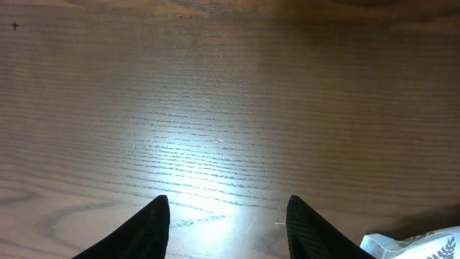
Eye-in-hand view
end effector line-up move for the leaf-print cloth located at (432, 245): 17.9 centimetres right and 10.7 centimetres down
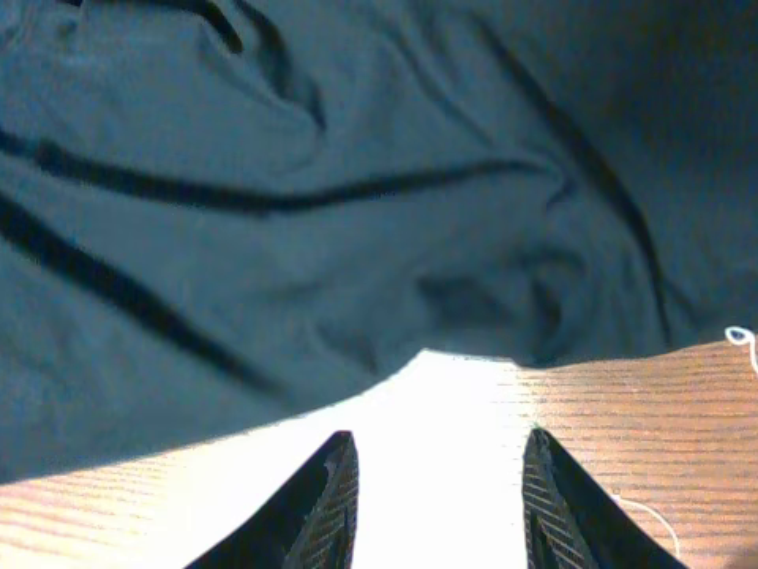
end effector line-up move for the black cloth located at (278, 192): 7.3 centimetres left and 1.3 centimetres up
